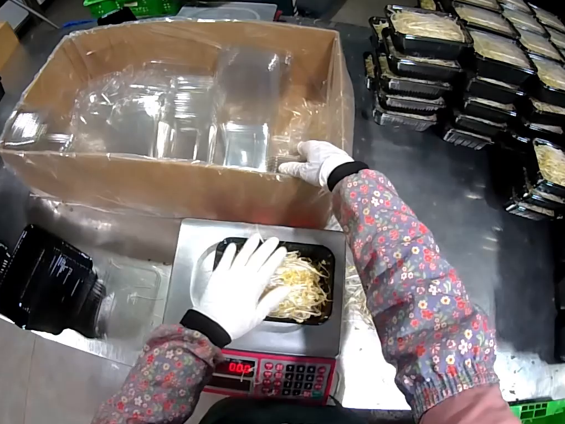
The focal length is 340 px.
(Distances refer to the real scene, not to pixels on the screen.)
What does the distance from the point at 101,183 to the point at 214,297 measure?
35.3 cm

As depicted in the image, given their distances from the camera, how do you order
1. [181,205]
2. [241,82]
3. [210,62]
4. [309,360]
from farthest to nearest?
[210,62] > [241,82] > [181,205] > [309,360]

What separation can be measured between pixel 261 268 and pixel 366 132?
558 millimetres

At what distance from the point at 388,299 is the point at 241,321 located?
7.44 inches

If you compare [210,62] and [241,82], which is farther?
[210,62]

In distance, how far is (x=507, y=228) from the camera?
75.1 centimetres

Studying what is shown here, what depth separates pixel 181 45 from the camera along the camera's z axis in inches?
31.78

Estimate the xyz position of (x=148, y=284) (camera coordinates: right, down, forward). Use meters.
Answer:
(-0.274, 0.148, 0.649)

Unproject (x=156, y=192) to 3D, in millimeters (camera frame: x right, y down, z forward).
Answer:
(-229, -38, 594)

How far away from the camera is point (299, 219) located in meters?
0.645

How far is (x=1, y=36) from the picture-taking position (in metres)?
0.940

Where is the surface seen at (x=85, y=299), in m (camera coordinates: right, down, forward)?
(-0.401, 0.177, 0.599)

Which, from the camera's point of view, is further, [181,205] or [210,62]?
[210,62]

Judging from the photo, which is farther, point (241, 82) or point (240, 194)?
point (241, 82)

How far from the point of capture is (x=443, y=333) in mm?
262

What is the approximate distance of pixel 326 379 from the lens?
1.763 ft

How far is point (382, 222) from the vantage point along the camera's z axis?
370 millimetres

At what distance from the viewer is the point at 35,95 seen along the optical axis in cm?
66.1

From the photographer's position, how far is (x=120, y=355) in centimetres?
58.0

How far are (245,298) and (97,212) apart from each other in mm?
492

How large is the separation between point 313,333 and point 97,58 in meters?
0.930

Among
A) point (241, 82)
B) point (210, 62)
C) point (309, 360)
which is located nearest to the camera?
point (309, 360)

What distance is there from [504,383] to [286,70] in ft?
3.062
